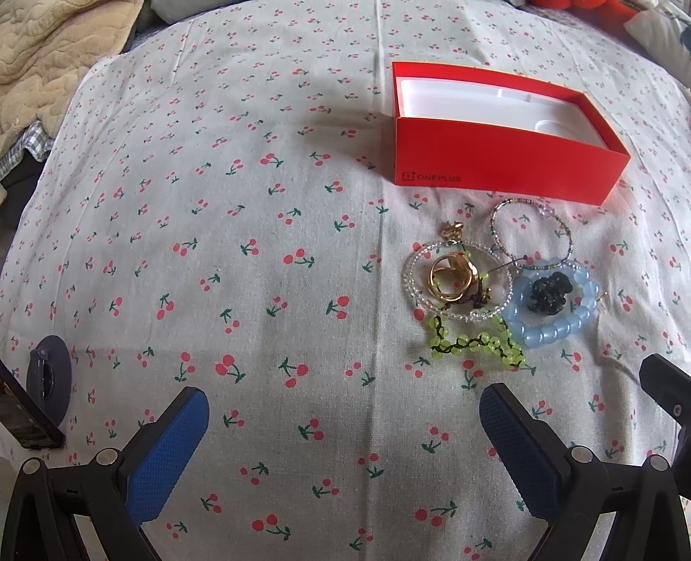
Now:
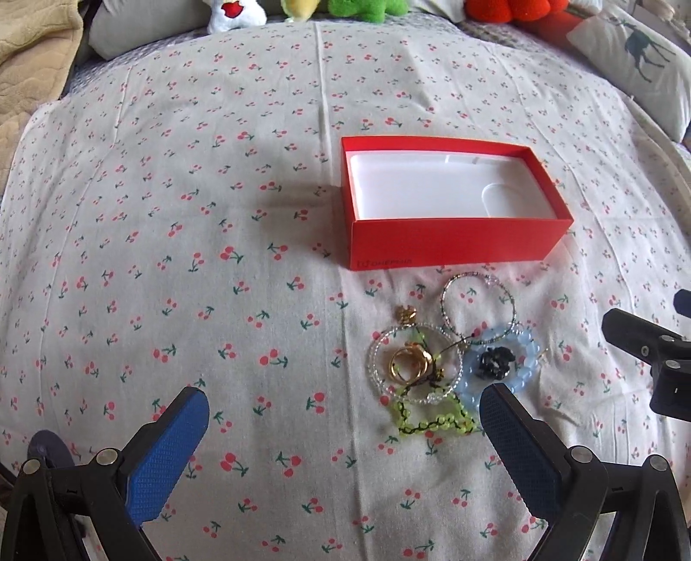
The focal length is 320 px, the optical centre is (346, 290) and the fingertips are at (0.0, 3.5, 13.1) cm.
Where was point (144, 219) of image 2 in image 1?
[190, 136]
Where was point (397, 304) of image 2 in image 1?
[442, 220]
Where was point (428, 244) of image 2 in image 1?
[479, 161]
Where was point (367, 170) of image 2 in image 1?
[417, 92]
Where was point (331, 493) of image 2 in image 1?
[337, 415]
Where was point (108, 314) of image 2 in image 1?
[138, 216]
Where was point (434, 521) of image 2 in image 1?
[462, 474]
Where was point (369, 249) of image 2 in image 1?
[415, 156]
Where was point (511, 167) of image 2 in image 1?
[565, 110]
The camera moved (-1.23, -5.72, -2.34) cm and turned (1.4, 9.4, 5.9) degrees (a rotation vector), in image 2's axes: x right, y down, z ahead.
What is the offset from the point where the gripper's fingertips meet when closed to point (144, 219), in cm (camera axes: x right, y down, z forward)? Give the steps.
Same point in image 1: (190, 136)
Lens distortion: too large to triangulate
Depth by eye: about 25.3 cm
Right of the camera: about -19.1 cm
Down from the camera: about -6.7 cm
Offset = (right, down, depth) - fingertips = (-19.1, -6.7, 25.3) - (0.0, 3.5, 13.1) = (-19.1, -10.2, 12.2) cm
Between the fingers? no
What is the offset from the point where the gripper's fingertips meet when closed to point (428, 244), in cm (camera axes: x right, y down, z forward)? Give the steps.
Same point in image 1: (479, 161)
Lens distortion: too large to triangulate
Depth by eye: about 22.2 cm
Right of the camera: about 5.9 cm
Down from the camera: about -3.3 cm
Offset = (right, down, depth) - fingertips = (5.9, -3.3, 22.2) - (0.0, 3.5, 13.1) = (5.9, -6.8, 9.1) cm
Between the fingers? no
